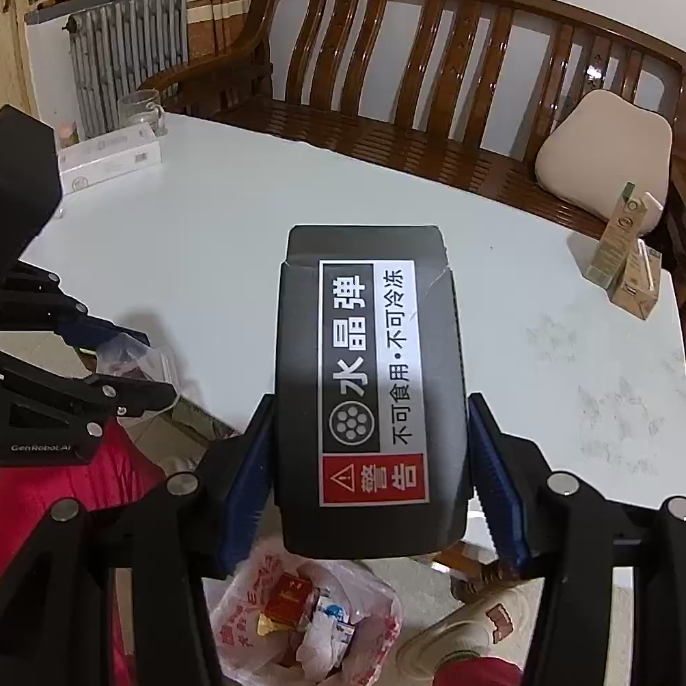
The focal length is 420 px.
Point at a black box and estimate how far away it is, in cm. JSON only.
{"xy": [373, 477], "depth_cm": 9.3}
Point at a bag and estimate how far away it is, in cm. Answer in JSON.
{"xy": [361, 656], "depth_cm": 45.2}
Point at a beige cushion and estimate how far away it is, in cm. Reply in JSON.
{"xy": [608, 141], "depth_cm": 100.7}
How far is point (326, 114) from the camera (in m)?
1.433
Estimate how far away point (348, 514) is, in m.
0.089
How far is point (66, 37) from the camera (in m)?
0.845
